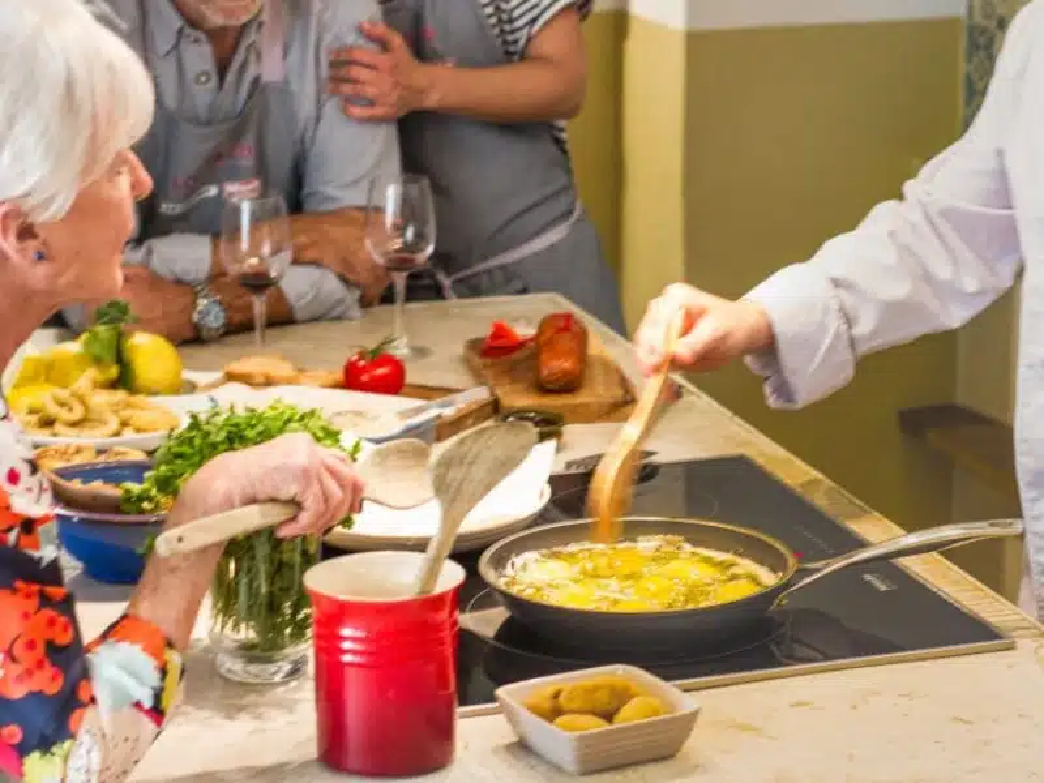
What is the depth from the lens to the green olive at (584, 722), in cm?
203.4
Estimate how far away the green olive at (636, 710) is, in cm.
203.9
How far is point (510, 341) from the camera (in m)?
3.13
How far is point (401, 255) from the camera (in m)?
3.20
